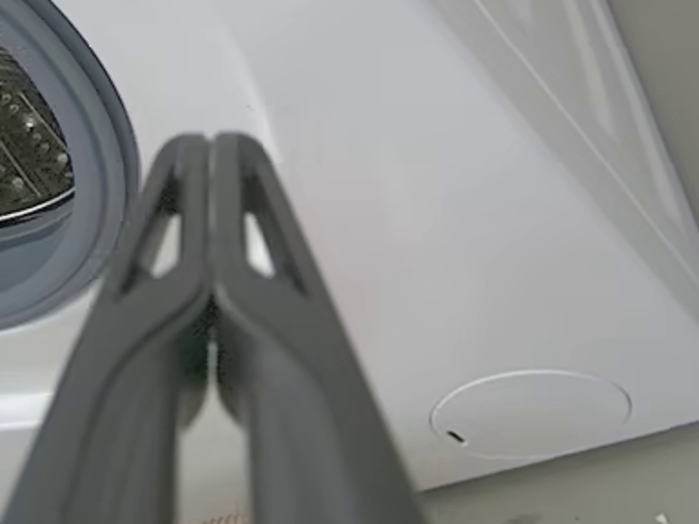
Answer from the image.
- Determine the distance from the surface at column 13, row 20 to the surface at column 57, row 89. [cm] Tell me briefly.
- About 4 centimeters apart.
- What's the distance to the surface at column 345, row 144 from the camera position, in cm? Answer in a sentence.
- Its depth is about 40 centimeters.
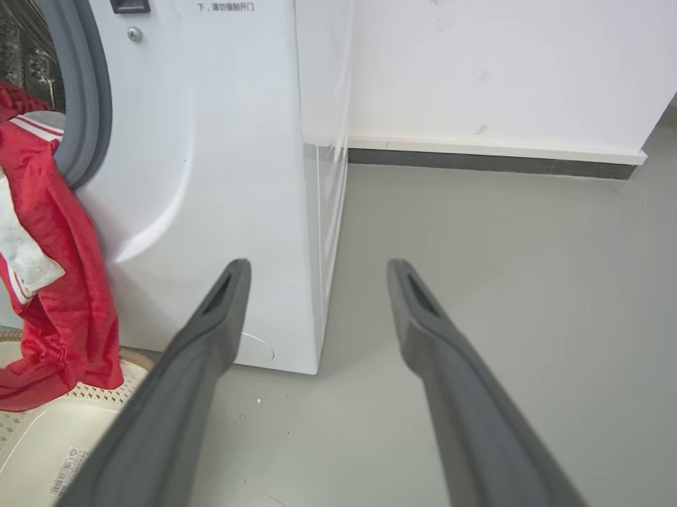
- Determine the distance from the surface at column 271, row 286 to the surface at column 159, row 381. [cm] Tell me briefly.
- About 29 centimeters apart.
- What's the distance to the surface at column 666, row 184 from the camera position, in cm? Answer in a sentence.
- Its depth is about 88 centimeters.
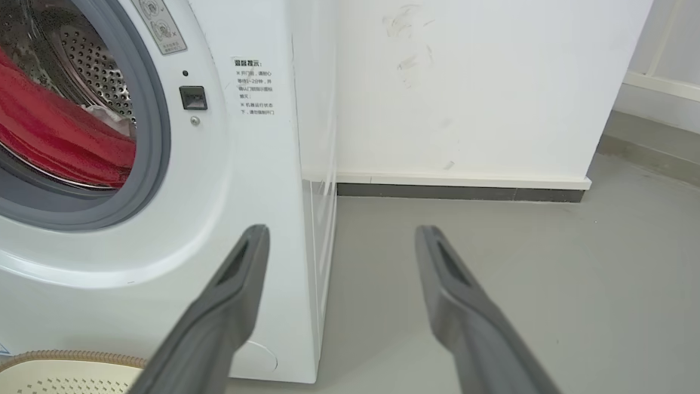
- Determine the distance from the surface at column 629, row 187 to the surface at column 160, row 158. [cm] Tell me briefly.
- About 131 centimeters apart.
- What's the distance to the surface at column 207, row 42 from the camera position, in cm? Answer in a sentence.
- Its depth is about 31 centimeters.
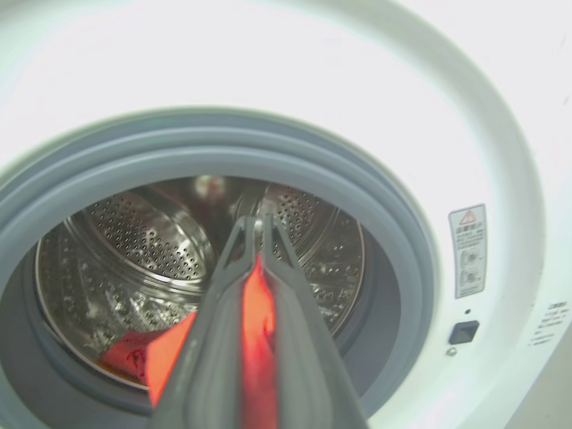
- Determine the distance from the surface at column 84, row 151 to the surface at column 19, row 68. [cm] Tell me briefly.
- About 4 centimeters apart.
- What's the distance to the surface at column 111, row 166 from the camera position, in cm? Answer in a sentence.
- Its depth is about 14 centimeters.
